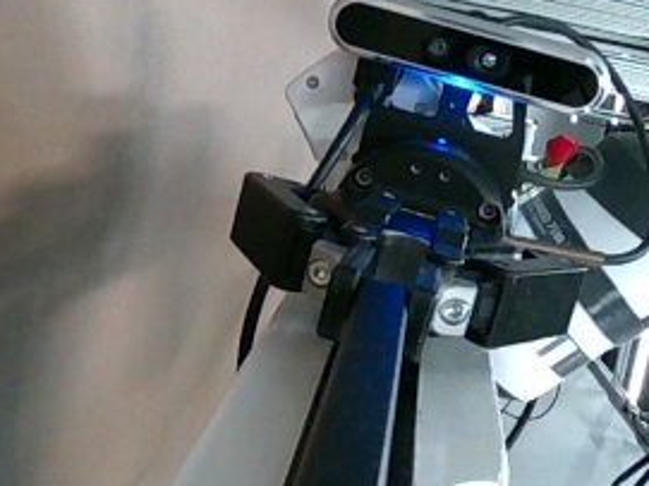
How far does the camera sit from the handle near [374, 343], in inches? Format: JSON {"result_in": 7.5}
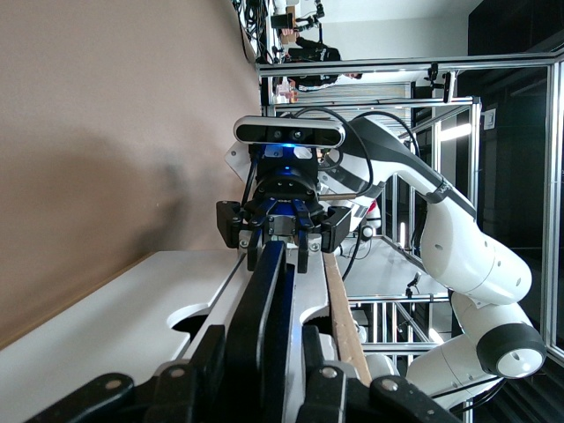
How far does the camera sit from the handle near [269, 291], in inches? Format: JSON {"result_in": 6.7}
